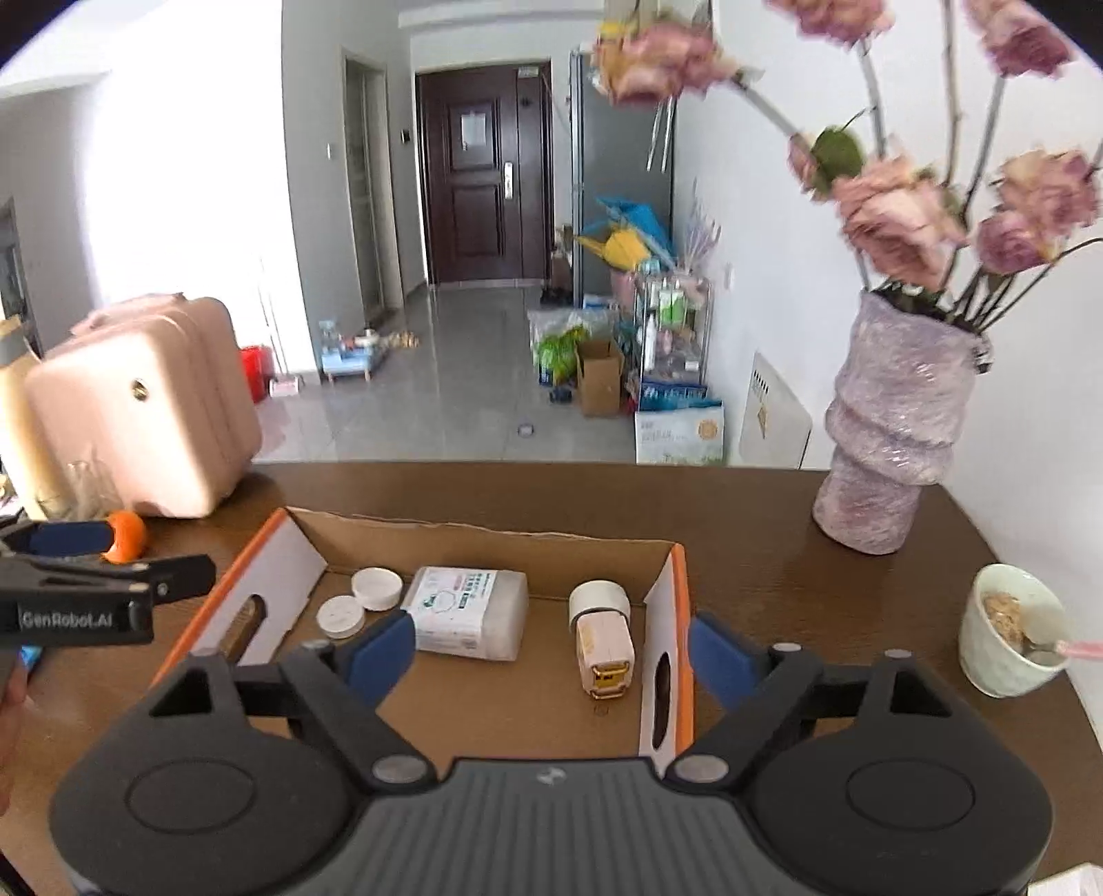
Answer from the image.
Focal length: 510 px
Which is more compact in actual size, the box at 599,355 or the white printed label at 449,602?

The white printed label

To end up at the white printed label, does the box at 599,355 have to move farther from the camera or closer to it?

Closer

Answer down or up: on screen, which way is the white printed label from the box at 599,355?

Down

